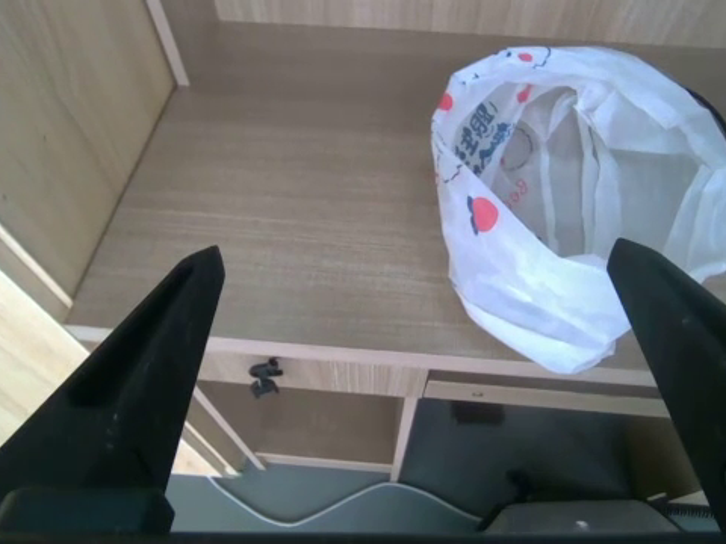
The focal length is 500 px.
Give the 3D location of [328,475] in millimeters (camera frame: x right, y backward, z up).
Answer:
(-69, -1029, -427)

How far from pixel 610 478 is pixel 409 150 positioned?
2.894ft

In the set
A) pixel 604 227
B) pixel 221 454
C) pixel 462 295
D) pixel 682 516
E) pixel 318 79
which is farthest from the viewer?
pixel 682 516

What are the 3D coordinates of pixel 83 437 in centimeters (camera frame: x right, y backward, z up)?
(-4.2, -7.4, -2.5)

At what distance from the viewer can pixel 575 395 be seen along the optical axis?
49.8 centimetres

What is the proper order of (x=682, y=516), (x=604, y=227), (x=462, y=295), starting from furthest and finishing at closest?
(x=682, y=516), (x=604, y=227), (x=462, y=295)

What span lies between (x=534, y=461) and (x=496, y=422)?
0.109 meters

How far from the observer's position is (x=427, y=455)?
105.0 centimetres

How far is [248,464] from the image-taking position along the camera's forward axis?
1042mm

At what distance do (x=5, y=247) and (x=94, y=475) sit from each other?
0.372m

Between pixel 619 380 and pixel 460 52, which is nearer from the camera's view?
pixel 619 380

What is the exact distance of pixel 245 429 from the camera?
2.834ft

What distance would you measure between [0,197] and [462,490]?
954mm

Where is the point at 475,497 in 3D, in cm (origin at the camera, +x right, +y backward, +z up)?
(23.3, -100.6, -46.6)

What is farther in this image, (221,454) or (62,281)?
(221,454)

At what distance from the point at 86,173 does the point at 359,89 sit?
0.316 meters

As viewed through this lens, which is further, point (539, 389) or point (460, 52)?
point (460, 52)

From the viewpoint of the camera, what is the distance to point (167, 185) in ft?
1.659

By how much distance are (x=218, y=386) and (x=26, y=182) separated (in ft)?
1.357

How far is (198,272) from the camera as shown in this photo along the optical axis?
113 millimetres

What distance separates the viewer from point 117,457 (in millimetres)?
76

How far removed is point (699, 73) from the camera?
2.066ft

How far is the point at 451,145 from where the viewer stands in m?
0.461
